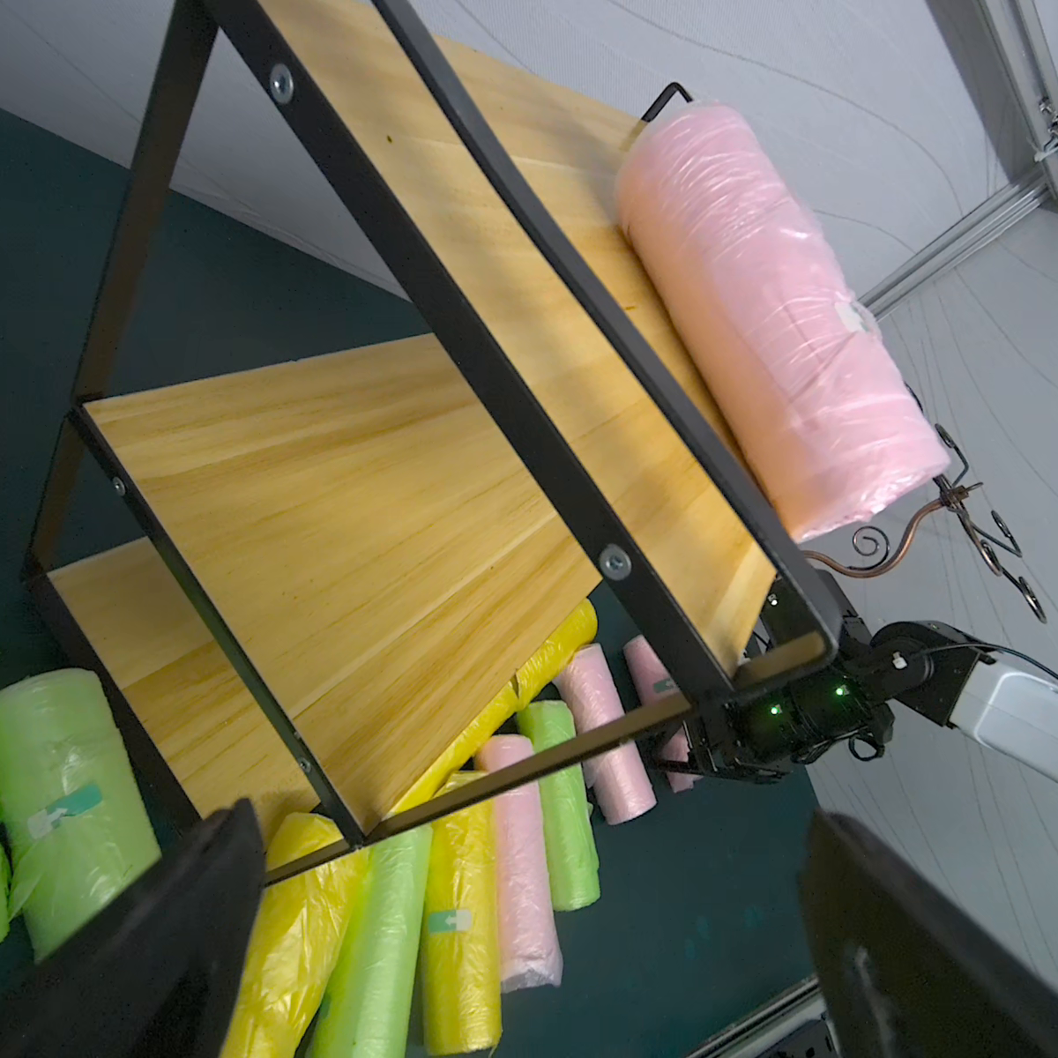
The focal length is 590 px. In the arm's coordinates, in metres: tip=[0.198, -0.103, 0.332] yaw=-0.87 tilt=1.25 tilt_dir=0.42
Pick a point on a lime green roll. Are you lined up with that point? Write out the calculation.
Lime green roll: pixel (81, 839)
Spot straight below the gripper: (126, 967)
Error right in the picture ≈ -0.042 m
Error up in the picture ≈ 0.042 m
Picture right, in the arm's axes = (cos(yaw), sin(yaw)) = (cos(-0.87), sin(-0.87)) = (0.645, -0.764)
Picture up, in the arm's axes = (-sin(yaw), cos(yaw)) = (0.764, 0.645)
Move = error right × picture right + error up × picture up = -0.042 × (0.645, -0.764) + 0.042 × (0.764, 0.645) = (0.005, 0.059) m
Target = tip + move = (0.198, -0.103) + (0.005, 0.059) = (0.203, -0.044) m
Length of the move = √(0.005² + 0.059²) = 0.059 m
Lined up (within 0.02 m)? 0.059 ≥ 0.02, so no
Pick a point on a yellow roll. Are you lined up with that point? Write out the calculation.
Yellow roll: pixel (305, 912)
Spot straight below the gripper: (126, 967)
Error right in the picture ≈ 0.067 m
Error up in the picture ≈ 0.022 m
Picture right, in the arm's axes = (cos(yaw), sin(yaw)) = (cos(-0.87), sin(-0.87)) = (0.645, -0.764)
Picture up, in the arm's axes = (-sin(yaw), cos(yaw)) = (0.764, 0.645)
Move = error right × picture right + error up × picture up = 0.067 × (0.645, -0.764) + 0.022 × (0.764, 0.645) = (0.060, -0.037) m
Target = tip + move = (0.198, -0.103) + (0.060, -0.037) = (0.258, -0.140) m
Length of the move = √(0.060² + (-0.037)²) = 0.070 m
Lined up (within 0.02 m)? 0.070 ≥ 0.02, so no
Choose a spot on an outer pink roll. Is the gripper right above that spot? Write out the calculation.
Outer pink roll: pixel (839, 443)
Spot straight below the gripper: (126, 967)
Error right in the picture ≈ 0.072 m
Error up in the picture ≈ 0.095 m
Picture right, in the arm's axes = (cos(yaw), sin(yaw)) = (cos(-0.87), sin(-0.87)) = (0.645, -0.764)
Picture up, in the arm's axes = (-sin(yaw), cos(yaw)) = (0.764, 0.645)
Move = error right × picture right + error up × picture up = 0.072 × (0.645, -0.764) + 0.095 × (0.764, 0.645) = (0.119, 0.006) m
Target = tip + move = (0.198, -0.103) + (0.119, 0.006) = (0.317, -0.097) m
Length of the move = √(0.119² + 0.006²) = 0.119 m
Lined up (within 0.02 m)? 0.119 ≥ 0.02, so no
